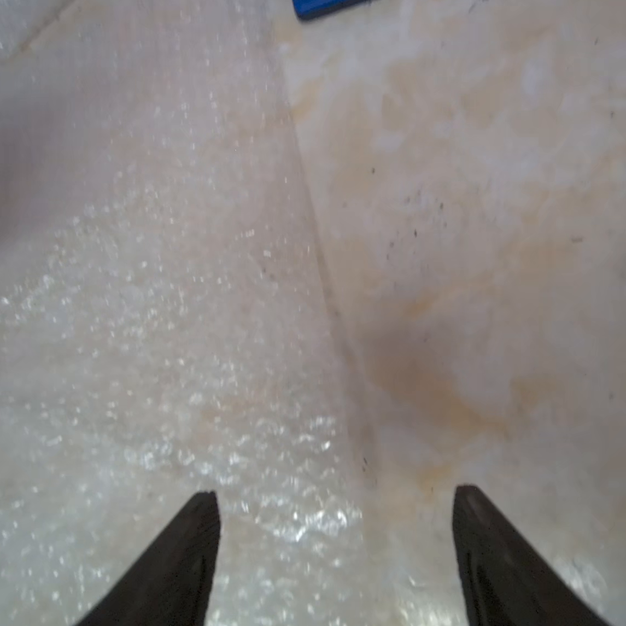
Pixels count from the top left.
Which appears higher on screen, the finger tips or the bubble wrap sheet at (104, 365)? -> In the photo, the bubble wrap sheet at (104, 365) appears higher than the finger tips.
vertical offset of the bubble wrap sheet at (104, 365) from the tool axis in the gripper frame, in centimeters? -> You'd move 3.2cm down.
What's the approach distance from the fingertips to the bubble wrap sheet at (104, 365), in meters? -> That'd be 0.111m.
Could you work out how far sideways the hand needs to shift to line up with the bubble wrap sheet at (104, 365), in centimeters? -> It's 13.2cm left.
